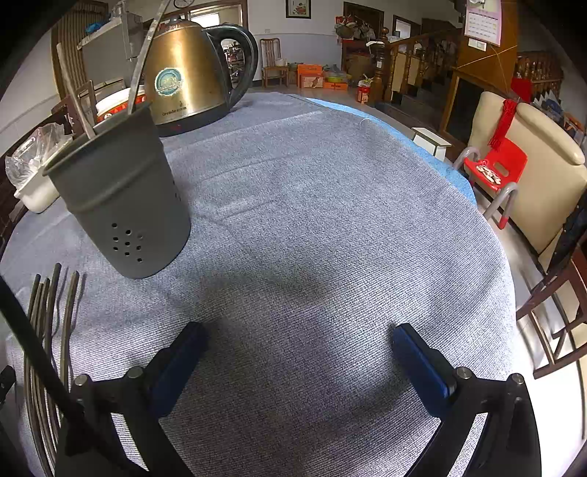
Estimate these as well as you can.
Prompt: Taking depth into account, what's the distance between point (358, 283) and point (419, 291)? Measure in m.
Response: approx 0.040 m

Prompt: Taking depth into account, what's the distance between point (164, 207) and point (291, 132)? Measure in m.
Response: approx 0.211 m

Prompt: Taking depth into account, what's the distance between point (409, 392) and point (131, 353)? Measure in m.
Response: approx 0.157 m

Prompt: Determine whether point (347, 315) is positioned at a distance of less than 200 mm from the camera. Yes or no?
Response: Yes

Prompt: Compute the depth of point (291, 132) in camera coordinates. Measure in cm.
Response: About 26.3 cm.

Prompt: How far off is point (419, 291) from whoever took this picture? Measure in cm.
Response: Maybe 12.3 cm.

